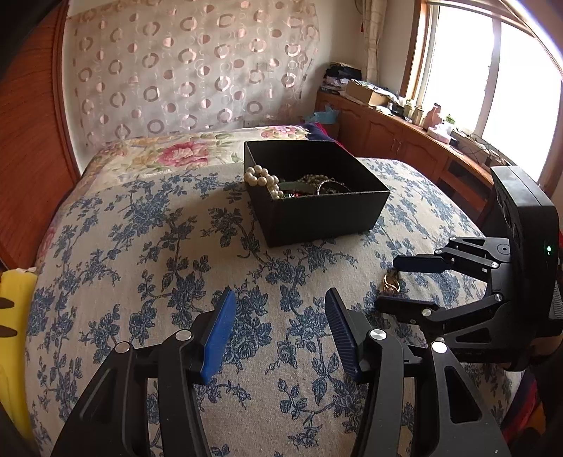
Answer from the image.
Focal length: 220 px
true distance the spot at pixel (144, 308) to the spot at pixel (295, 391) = 132mm
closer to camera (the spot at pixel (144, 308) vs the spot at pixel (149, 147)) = The spot at pixel (144, 308)
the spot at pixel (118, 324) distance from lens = 129mm
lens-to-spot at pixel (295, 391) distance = 119mm
